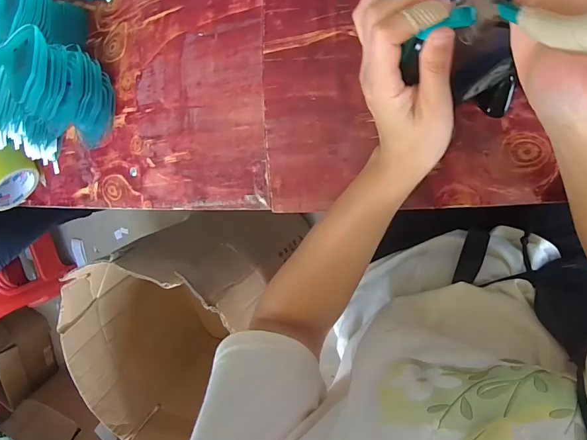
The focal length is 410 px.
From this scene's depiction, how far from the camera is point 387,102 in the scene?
23.6cm

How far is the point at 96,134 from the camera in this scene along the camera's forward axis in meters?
0.436

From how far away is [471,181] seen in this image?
327 mm

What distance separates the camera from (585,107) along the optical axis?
125 millimetres

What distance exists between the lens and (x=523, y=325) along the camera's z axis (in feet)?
1.047

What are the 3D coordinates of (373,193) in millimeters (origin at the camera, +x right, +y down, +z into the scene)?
(60, -20, 301)

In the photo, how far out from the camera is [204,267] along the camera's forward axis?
0.711 meters

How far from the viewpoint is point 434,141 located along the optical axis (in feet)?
0.821

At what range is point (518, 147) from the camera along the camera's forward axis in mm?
304

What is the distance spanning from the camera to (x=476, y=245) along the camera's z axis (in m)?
0.393
